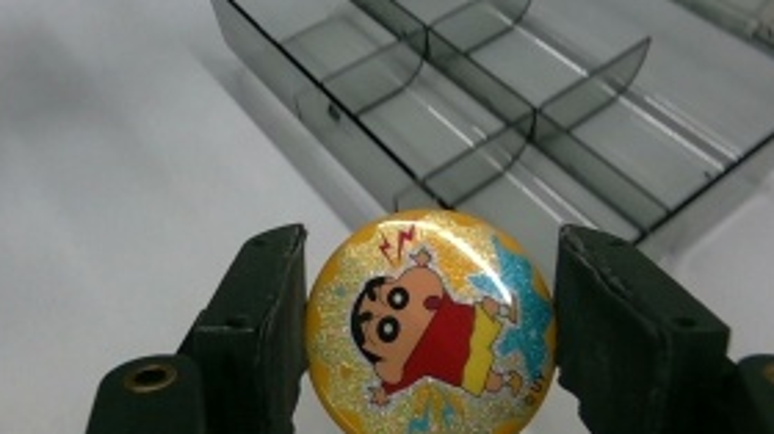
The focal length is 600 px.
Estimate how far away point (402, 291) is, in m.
0.09
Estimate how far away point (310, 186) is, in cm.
22.4
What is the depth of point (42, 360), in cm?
18.9
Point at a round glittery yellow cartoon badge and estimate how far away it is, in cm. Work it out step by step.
Location: (429, 313)
Edge pixels: (308, 338), (554, 338)
Span in the image = 554 - 308 = 246 px
Physical span ~ 3.6 cm
Depth = focal length * physical span / span in the image = 600 * 3.6 / 246 = 8.8 cm
